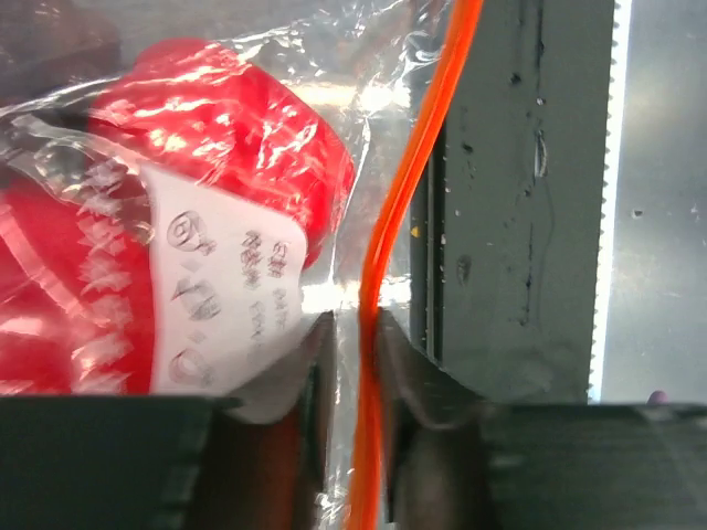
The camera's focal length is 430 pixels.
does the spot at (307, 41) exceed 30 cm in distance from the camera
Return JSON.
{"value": false}
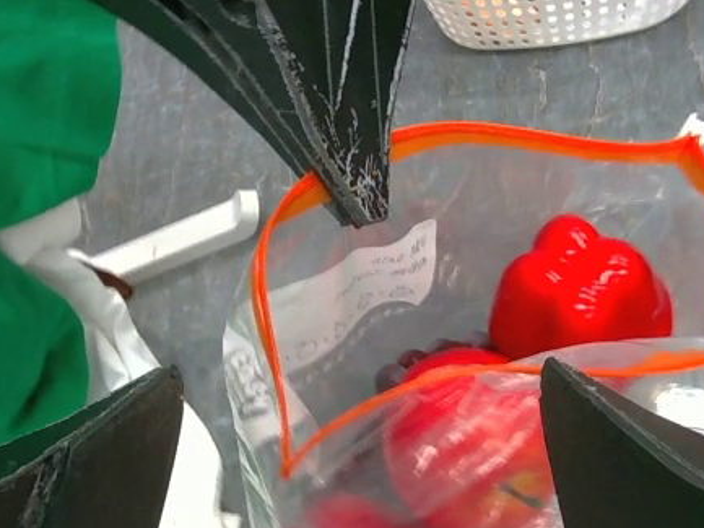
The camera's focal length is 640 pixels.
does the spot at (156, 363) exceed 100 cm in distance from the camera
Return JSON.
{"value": false}
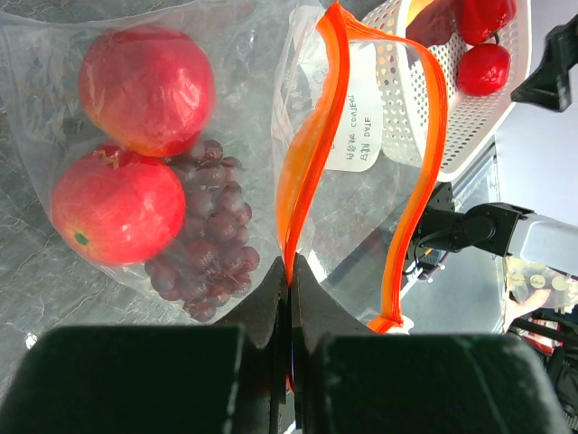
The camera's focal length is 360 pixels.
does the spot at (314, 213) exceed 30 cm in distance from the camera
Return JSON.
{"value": true}
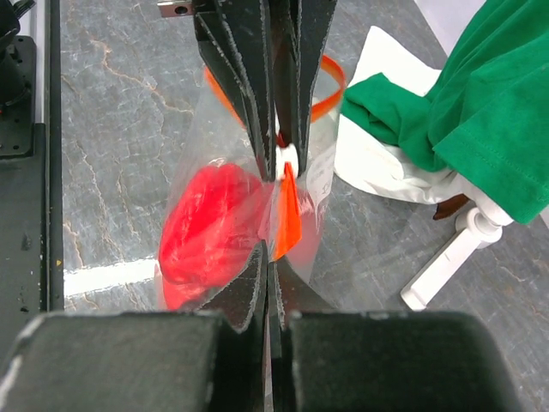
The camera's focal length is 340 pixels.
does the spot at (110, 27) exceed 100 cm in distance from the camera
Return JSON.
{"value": false}
